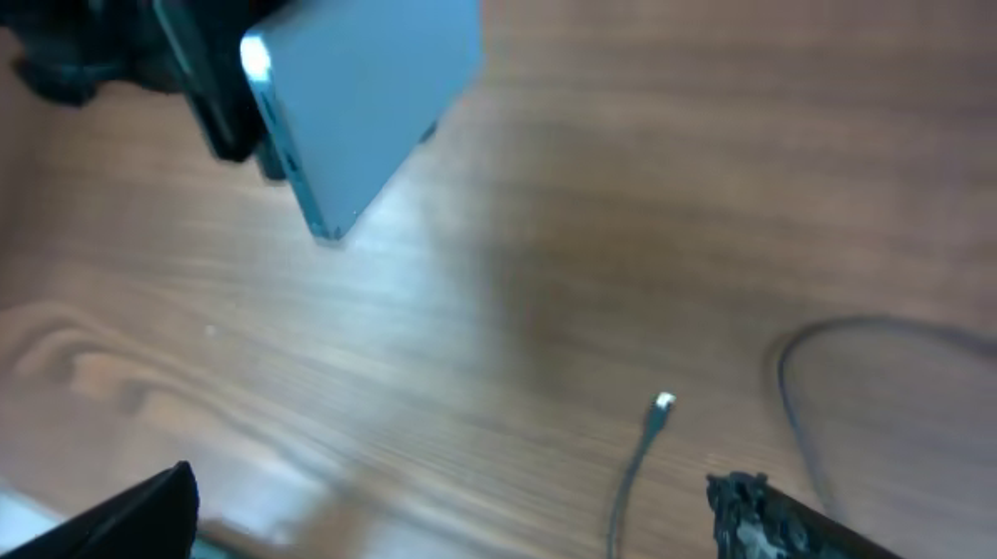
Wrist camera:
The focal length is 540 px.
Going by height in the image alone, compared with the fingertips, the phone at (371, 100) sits higher.
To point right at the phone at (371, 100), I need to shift 31 mm to the left and 55 mm up.
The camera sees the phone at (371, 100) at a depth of 192 mm.
